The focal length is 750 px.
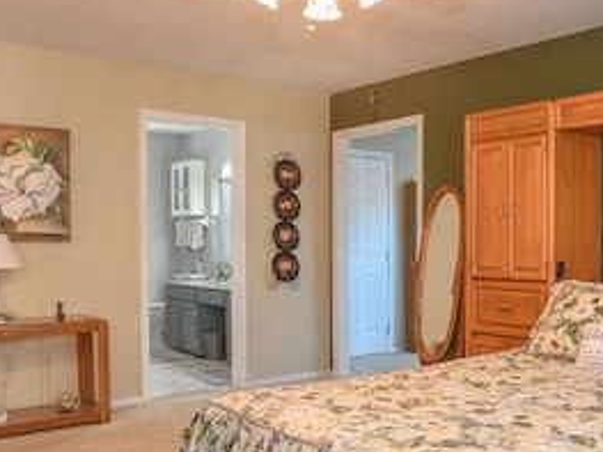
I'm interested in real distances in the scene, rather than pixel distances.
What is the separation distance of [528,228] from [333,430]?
2408 millimetres

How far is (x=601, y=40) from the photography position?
4327 millimetres

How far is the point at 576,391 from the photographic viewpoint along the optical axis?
2.63 m

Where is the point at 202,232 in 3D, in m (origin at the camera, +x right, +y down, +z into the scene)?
(-1.03, 0.09, 8.61)

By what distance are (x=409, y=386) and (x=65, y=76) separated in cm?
382

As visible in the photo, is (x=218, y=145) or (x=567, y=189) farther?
(x=218, y=145)

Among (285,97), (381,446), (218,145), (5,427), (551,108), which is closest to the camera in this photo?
(381,446)

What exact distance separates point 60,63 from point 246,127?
142 cm

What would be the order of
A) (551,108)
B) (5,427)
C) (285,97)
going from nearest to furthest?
1. (551,108)
2. (5,427)
3. (285,97)

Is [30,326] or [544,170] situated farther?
[30,326]

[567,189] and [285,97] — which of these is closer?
[567,189]

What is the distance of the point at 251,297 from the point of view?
635cm

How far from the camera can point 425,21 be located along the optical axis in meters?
4.41

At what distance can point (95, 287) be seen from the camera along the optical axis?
18.8 feet

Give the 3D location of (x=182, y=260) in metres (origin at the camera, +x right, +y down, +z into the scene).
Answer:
(-1.30, 0.41, 8.92)

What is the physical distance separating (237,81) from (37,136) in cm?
158

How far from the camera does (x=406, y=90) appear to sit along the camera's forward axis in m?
5.87

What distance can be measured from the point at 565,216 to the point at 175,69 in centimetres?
325

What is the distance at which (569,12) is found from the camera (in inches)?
162

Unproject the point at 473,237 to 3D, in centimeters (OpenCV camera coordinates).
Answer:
(107, 7, 456)

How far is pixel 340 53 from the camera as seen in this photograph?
17.3 ft

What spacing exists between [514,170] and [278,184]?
260cm

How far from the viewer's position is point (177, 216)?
891cm
